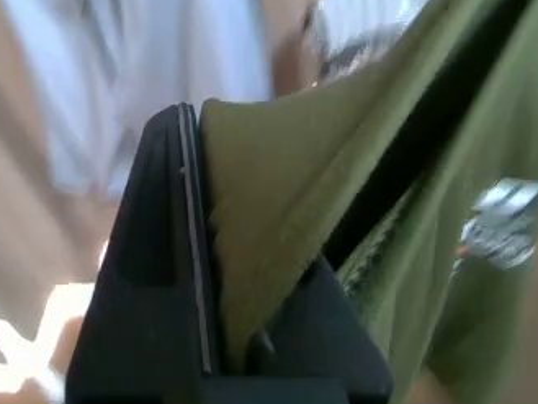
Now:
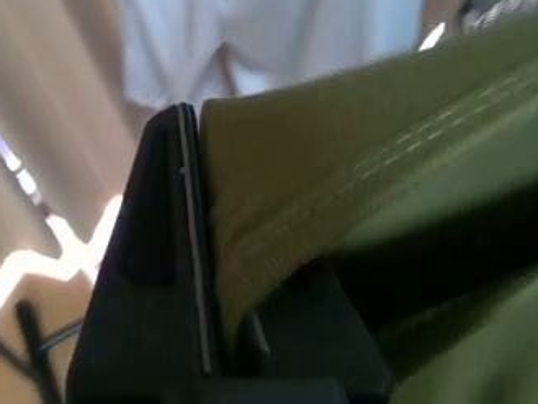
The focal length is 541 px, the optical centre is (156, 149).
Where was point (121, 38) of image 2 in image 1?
[37, 138]
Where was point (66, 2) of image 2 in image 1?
out of view
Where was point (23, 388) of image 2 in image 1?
out of view
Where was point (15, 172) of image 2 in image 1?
out of view
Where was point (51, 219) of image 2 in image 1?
out of view
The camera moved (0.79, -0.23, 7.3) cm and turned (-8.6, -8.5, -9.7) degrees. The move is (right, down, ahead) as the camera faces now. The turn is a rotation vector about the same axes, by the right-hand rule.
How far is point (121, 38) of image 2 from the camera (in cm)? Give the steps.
In image 1: (37, 138)
Lens distortion: small
Without the rotation = (37, 138) rotated by (8.6, 8.5, 9.7) degrees = (128, 44)
Parallax in x = 128 - 121 = 7 px, too small to triangulate
Depth ≈ 97.6 cm
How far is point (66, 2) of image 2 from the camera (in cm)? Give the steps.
In image 1: out of view, so can't triangulate
Depth ≈ 89.7 cm
